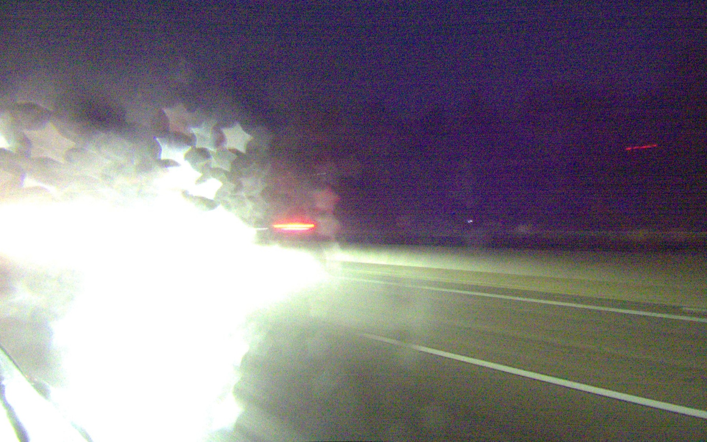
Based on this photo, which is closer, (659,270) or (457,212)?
(659,270)

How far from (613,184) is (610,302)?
30115 millimetres

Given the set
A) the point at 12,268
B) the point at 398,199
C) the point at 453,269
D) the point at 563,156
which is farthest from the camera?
the point at 398,199

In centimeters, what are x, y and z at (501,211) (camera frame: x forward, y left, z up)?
(3214, -1340, 68)

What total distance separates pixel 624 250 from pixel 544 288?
170cm

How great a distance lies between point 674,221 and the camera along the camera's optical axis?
86.1 ft

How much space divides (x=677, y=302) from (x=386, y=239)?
856cm

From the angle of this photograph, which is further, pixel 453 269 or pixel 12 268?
pixel 12 268

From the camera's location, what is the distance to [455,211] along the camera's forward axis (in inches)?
1403

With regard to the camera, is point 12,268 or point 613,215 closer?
point 12,268

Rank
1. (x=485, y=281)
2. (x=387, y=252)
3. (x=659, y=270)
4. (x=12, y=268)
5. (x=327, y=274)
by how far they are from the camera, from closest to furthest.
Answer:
(x=659, y=270) → (x=485, y=281) → (x=387, y=252) → (x=327, y=274) → (x=12, y=268)

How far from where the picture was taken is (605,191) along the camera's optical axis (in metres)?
28.6

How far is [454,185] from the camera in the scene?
34210 millimetres

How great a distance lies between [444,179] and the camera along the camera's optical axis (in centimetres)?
3438

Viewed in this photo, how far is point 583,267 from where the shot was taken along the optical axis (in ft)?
25.8

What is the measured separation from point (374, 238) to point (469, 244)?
190 inches

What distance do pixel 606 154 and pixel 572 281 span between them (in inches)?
1290

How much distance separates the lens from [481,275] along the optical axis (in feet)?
30.0

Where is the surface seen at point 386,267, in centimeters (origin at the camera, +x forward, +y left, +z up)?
(1105, -116, -139)

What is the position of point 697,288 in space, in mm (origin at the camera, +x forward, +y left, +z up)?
(6677, -6350, -1222)

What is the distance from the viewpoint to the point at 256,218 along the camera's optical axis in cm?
4842

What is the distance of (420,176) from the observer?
3648cm

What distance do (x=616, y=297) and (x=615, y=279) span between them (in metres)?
0.36
